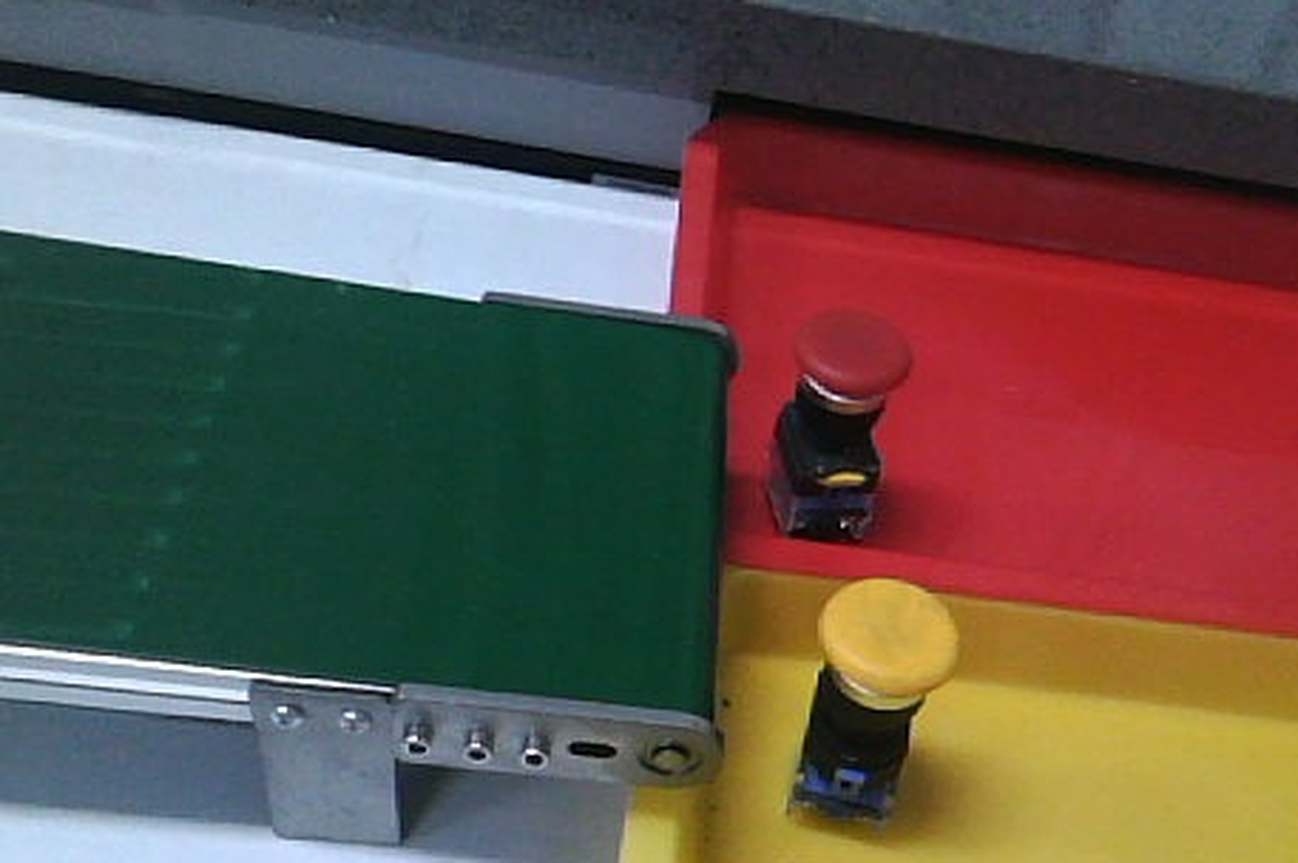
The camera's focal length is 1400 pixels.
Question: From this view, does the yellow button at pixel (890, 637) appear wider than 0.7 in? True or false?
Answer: True.

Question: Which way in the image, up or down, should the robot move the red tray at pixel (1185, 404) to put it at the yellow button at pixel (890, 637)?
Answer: down

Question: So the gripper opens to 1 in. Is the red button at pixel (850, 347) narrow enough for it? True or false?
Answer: False.

